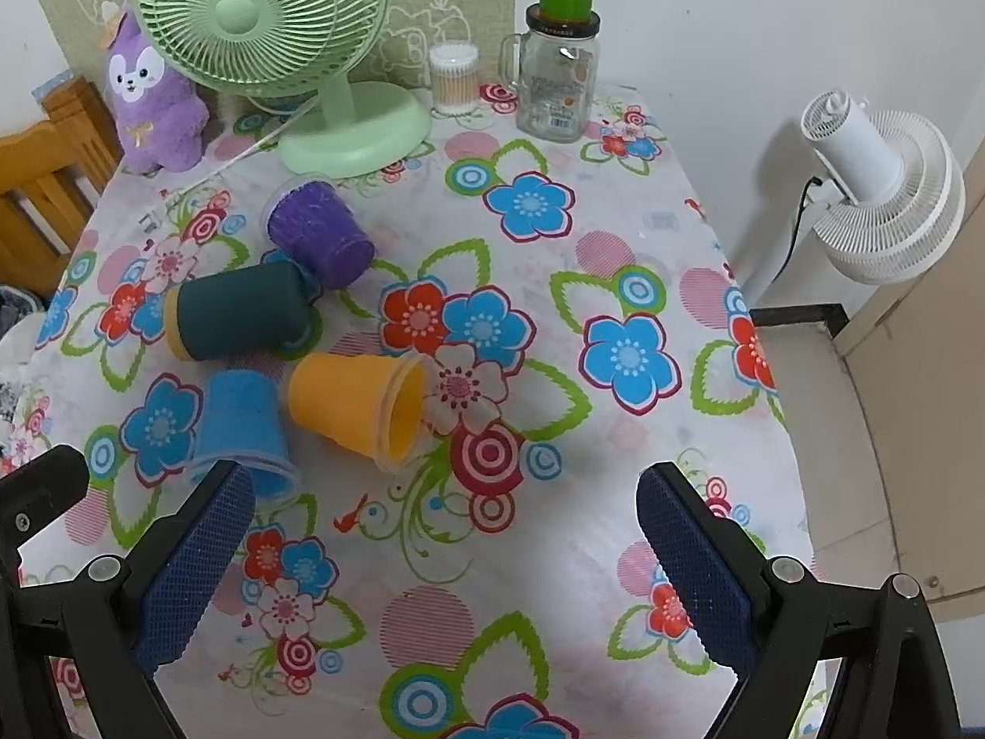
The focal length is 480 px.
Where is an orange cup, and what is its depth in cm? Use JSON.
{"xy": [359, 407], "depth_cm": 27.3}
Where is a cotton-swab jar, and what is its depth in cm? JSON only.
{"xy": [453, 75], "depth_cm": 47.5}
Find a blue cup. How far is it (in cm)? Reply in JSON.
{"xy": [241, 435], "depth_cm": 26.8}
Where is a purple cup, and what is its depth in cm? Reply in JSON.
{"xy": [318, 232], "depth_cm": 35.8}
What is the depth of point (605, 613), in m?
0.25
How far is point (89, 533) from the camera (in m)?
0.29
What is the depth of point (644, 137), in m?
0.49
